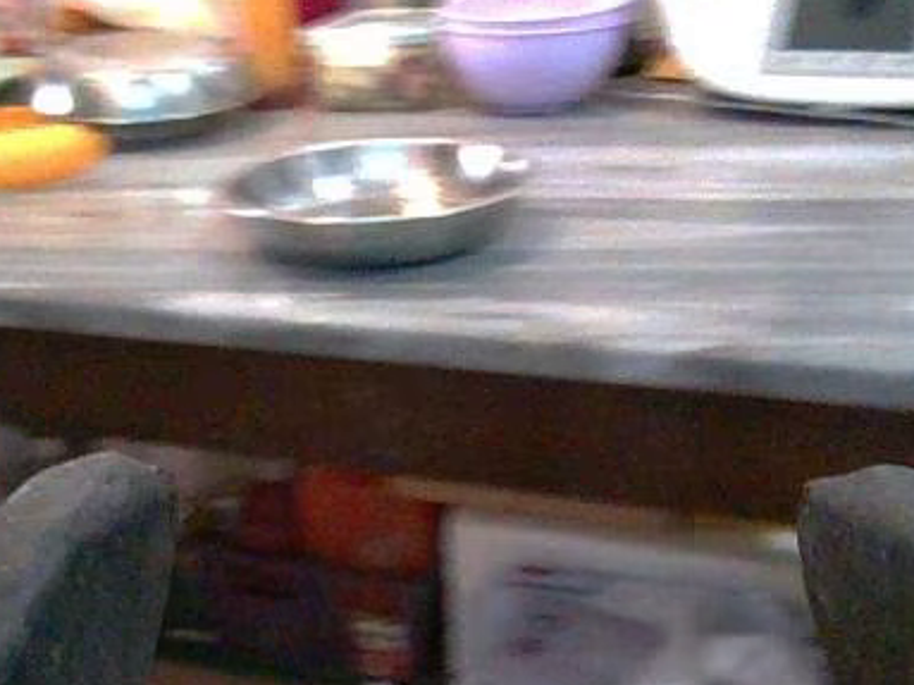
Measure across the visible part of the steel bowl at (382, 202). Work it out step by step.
Actual size ≈ 13.6 cm
Endpoints: (225, 211), (516, 196)
Apparent size = √((516 - 225)² + (211 - 196)²) = 291 px
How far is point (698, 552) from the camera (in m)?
0.914
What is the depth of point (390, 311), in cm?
40.6
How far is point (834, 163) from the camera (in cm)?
57.5
